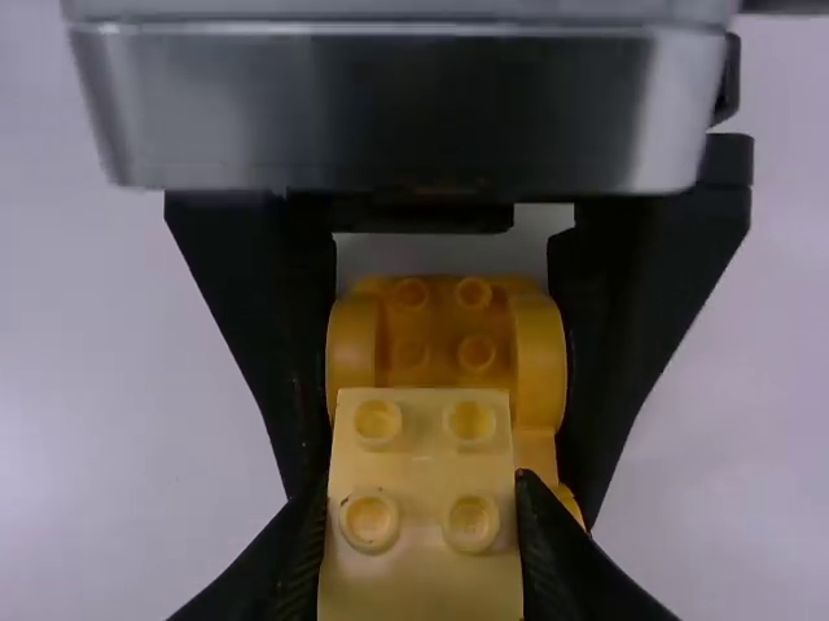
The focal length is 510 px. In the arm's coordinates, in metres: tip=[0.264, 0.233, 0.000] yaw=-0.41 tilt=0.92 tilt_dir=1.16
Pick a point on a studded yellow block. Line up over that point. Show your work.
Studded yellow block: pixel (421, 540)
Where the gripper would land: (419, 502)
Gap right in the picture ≈ 0.001 m
Gap up in the picture ≈ -0.006 m
Picture right, in the arm's axes = (cos(yaw), sin(yaw)) = (cos(-0.41), sin(-0.41)) = (0.917, -0.399)
Picture up, in the arm's axes = (-sin(yaw), cos(yaw)) = (0.399, 0.917)
Move = gap right * picture right + gap up * picture up = 0.001 * (0.917, -0.399) + (-0.006) * (0.399, 0.917) = (-0.001, -0.006) m
Goal = tip + move = (0.264, 0.233) + (-0.001, -0.006) = (0.263, 0.227) m
Distance to move = sqrt((-0.001)^2 + (-0.006)^2) = 0.006 m
Lined up already (within 0.02 m)? 0.006 < 0.02, so yes
